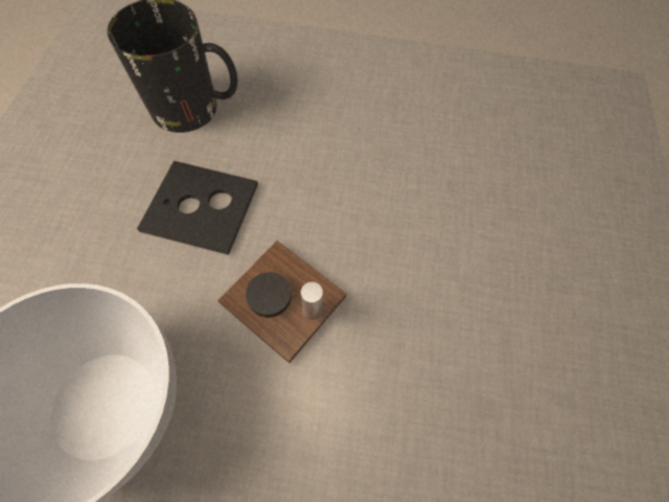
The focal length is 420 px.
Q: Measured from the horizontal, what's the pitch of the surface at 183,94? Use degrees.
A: 88
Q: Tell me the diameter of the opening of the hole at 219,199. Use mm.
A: 28
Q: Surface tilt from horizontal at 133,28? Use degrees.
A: 88
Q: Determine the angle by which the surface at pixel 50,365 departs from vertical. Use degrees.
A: 36
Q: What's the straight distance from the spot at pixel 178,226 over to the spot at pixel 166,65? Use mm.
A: 178
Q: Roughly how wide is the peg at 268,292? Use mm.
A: 47
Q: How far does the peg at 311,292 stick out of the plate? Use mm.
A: 57
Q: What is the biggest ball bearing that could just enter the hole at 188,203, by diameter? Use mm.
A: 27
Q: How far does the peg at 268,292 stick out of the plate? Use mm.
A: 12
